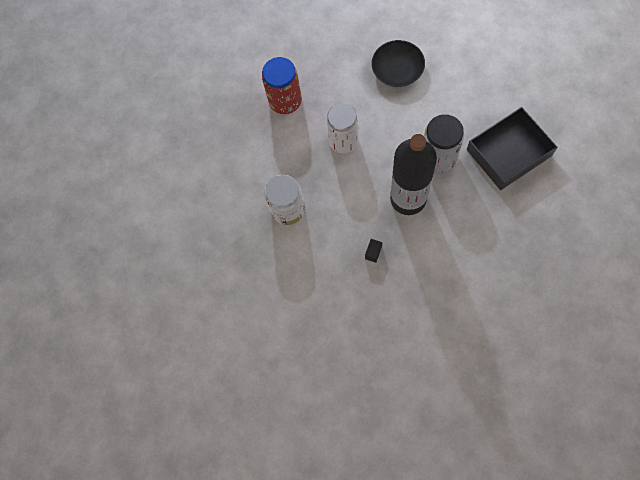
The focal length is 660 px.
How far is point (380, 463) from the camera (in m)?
1.41
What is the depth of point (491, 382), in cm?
144.0
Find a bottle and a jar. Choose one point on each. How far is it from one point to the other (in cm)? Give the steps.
Bottle: at (412, 175), depth: about 134.6 cm
Jar: at (281, 85), depth: about 154.3 cm
Gap across the image: about 36.3 cm
Depth gap = 154.3 - 134.6 = 19.7 cm
Distance = sqrt(gap across the image^2 + depth gap^2) = sqrt(36.3^2 + 19.7^2) = 41.3 cm
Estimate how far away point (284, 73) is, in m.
1.55
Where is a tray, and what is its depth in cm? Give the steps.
Location: (511, 148)
Edges: (482, 167), (540, 128)
Size in the image = sqrt((540 - 482)^2 + (167 - 128)^2) = 70 px
Real size: about 17.2 cm
Depth = focal length * real size / size in the image = 660 * 17.2 / 70 = 162.2 cm
